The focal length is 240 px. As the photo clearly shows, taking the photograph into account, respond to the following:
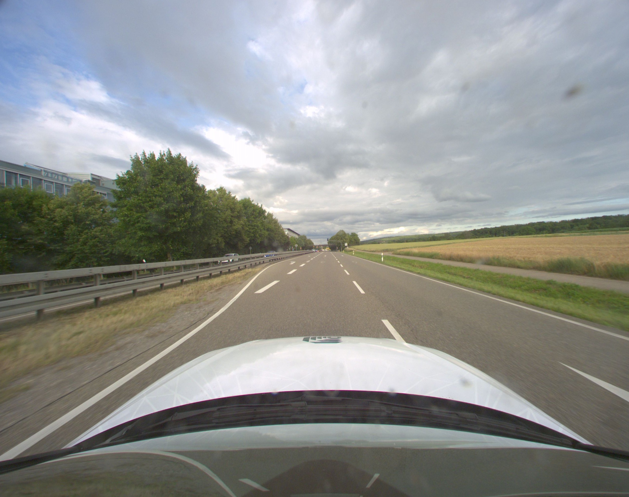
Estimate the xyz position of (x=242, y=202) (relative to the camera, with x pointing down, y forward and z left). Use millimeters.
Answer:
(-9813, 51888, 16937)

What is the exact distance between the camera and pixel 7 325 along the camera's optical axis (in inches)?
201

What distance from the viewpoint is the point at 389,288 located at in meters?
8.70

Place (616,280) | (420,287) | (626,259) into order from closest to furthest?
(420,287) < (616,280) < (626,259)

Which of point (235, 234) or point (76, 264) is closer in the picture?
point (76, 264)

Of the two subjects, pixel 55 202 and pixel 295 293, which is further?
pixel 55 202

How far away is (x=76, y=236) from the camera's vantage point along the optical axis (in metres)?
25.7

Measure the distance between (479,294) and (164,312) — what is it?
8927 mm

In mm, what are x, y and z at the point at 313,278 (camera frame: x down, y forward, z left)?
(1583, 12160, 283)

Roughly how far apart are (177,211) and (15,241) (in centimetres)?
1704

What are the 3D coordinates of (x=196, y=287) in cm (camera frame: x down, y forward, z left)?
(163, 965, 501)

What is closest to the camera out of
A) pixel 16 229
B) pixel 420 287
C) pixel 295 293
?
pixel 295 293

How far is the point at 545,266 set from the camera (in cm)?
1535

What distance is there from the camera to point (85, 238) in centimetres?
2552

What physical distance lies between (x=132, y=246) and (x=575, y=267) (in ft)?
128

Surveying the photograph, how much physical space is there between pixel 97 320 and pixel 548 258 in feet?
74.6

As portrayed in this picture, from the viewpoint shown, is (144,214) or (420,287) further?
(144,214)

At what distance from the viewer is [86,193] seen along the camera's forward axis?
2746 centimetres

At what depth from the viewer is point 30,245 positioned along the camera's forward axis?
971 inches

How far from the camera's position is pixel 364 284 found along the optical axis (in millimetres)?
9812

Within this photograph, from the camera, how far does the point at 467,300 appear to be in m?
6.49

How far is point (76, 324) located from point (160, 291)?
14.1ft

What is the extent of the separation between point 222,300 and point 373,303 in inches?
180
